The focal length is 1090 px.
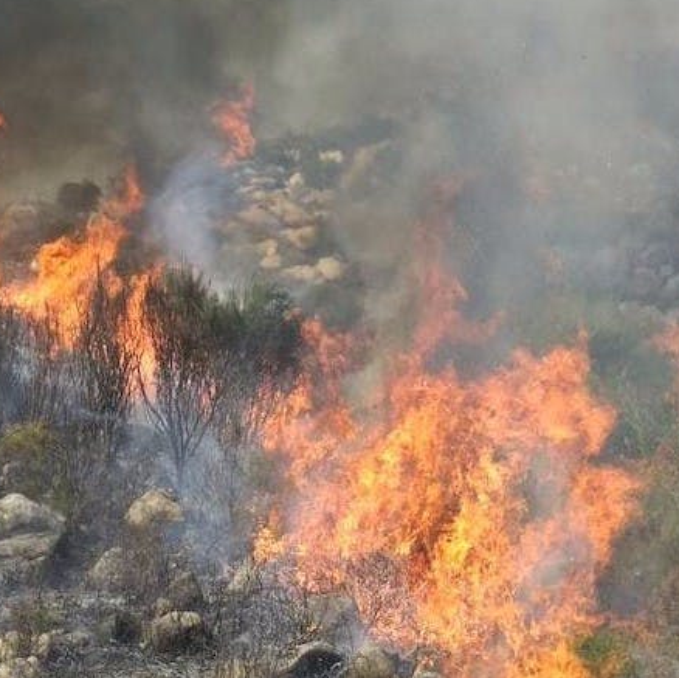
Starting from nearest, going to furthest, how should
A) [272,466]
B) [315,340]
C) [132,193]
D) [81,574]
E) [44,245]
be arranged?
[81,574] < [272,466] < [315,340] < [44,245] < [132,193]

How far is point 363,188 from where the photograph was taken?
90.0 feet

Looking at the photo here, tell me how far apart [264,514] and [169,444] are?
2.68 m

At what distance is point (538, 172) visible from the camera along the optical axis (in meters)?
27.2

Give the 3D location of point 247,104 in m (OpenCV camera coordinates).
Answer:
(-2.19, -5.56, 25.70)

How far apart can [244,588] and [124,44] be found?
1708 cm

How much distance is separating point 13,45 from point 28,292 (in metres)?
7.66

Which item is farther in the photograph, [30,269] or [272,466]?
[30,269]

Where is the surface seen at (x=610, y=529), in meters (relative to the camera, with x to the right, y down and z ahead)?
(2.21, 1.56, 9.05)

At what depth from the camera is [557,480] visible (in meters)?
9.57

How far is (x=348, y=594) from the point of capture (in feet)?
28.5

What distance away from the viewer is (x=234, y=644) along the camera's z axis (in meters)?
7.91

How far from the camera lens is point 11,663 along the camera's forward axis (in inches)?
278

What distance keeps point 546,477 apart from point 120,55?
16.9m

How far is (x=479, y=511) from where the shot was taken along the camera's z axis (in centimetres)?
905

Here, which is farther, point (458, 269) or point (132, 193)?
point (132, 193)

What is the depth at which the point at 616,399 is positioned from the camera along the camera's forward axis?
12299mm

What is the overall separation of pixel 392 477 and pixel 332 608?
6.51 feet

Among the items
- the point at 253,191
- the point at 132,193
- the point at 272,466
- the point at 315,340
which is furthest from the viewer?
the point at 253,191

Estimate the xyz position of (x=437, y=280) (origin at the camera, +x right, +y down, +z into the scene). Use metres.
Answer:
(1.60, -0.96, 17.81)

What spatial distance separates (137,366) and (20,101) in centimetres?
1099

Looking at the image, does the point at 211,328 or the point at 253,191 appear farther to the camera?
the point at 253,191

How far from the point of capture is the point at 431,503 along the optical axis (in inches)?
375
